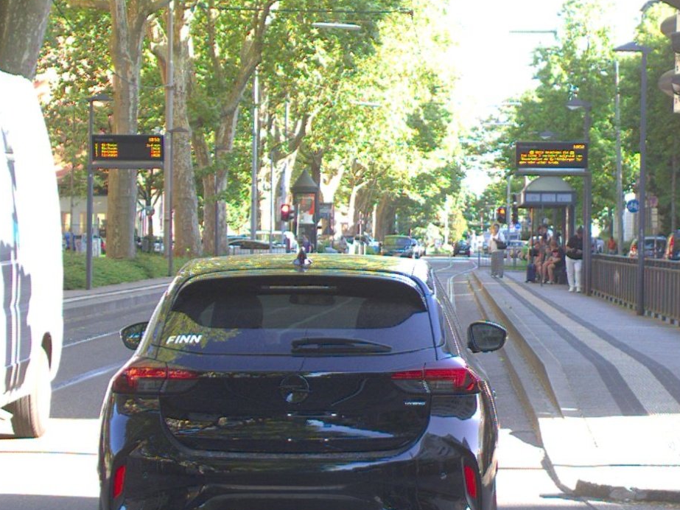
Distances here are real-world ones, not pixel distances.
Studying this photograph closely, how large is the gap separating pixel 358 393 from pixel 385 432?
0.20 m

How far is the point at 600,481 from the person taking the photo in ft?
50.9

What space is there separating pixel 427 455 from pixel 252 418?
71 cm

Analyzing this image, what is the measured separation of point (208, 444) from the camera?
10086mm

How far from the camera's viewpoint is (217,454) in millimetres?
10032

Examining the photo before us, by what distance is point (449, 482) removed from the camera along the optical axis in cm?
1006

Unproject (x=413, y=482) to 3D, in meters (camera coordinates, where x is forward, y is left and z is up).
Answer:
(9.94, -0.29, -0.89)

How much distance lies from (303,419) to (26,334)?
7261 millimetres

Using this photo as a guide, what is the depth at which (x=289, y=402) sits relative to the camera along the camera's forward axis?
996cm

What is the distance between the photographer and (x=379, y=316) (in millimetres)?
10318

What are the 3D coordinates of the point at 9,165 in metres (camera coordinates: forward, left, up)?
(16.77, 2.19, 0.59)

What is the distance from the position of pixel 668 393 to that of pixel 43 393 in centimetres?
594

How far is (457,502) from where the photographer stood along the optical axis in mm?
9933

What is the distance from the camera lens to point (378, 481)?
32.6ft

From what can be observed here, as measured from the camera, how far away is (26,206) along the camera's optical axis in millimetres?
17146

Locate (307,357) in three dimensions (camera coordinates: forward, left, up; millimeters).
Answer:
(10052, 129, -408)
